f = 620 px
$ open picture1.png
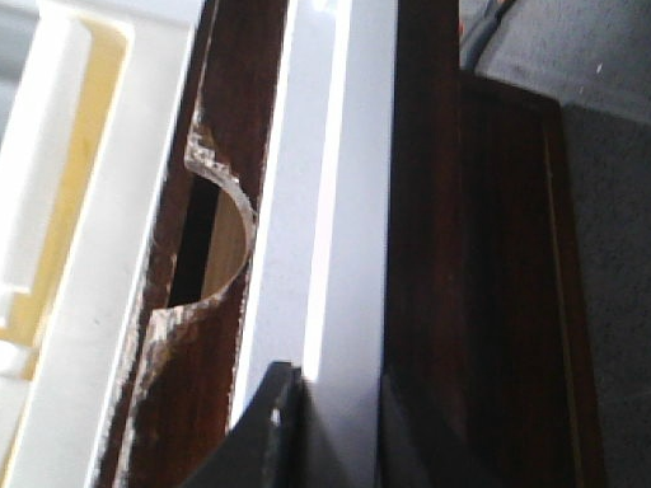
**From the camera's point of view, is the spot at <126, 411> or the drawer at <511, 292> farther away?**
The drawer at <511, 292>

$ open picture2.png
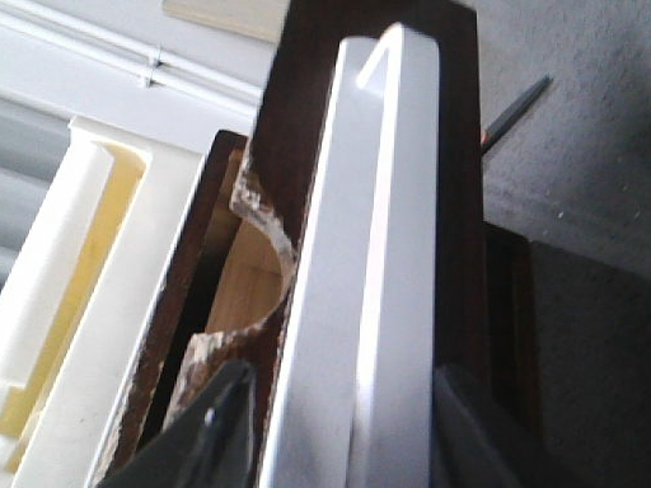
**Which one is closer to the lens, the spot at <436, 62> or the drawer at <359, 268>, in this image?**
The drawer at <359, 268>

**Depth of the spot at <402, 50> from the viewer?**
About 14.8cm

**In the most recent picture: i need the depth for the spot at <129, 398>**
About 26.6cm

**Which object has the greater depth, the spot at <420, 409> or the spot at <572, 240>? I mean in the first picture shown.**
The spot at <572, 240>

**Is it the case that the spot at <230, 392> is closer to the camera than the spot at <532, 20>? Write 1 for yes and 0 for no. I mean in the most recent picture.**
1

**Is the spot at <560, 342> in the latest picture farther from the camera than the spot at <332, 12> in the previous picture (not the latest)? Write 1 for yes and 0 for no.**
1

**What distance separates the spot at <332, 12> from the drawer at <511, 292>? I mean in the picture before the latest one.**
About 18.4cm

